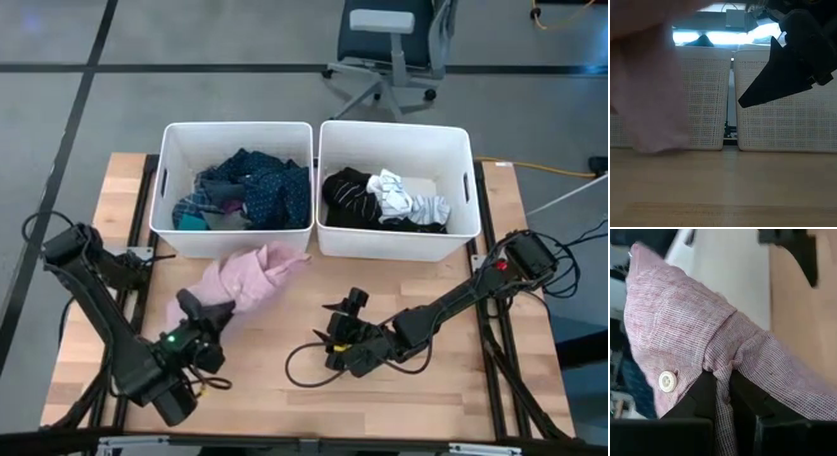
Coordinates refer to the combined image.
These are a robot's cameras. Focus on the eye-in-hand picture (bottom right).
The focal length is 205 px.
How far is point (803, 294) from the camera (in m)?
0.42
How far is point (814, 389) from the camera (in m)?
0.09
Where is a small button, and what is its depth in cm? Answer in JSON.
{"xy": [667, 380], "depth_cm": 10.5}
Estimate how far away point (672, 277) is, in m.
0.12
